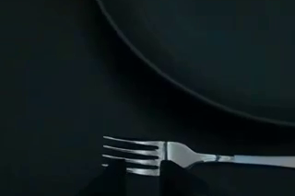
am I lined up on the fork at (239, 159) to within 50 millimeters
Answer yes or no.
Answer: no
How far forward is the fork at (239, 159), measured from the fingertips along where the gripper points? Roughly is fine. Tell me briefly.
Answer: 71 millimeters more.
